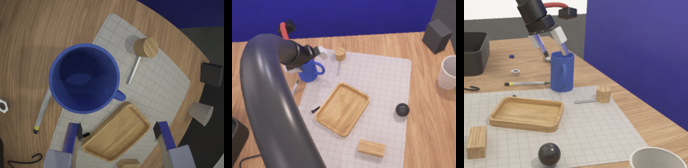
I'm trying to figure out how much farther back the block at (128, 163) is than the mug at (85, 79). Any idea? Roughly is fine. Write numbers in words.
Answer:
nine centimetres
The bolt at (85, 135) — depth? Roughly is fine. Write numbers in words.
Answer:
twenty-two centimetres
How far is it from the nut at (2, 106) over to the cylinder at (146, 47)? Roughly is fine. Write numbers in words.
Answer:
thirty centimetres
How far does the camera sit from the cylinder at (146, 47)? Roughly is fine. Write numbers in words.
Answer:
nineteen centimetres
